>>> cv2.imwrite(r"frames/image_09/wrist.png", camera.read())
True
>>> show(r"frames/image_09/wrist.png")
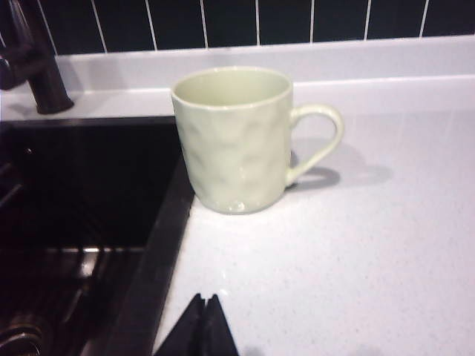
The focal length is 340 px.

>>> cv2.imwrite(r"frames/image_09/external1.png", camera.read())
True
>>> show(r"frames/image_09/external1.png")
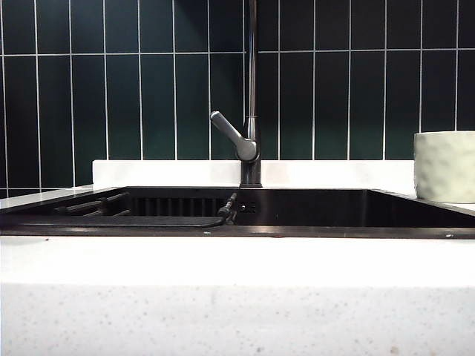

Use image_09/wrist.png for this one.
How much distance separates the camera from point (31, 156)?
17.3 inches
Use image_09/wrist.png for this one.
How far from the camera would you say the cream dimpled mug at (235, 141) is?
8.9 inches
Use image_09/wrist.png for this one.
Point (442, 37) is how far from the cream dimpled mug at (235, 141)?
16.7 inches
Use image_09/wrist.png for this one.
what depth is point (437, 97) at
17.3 inches
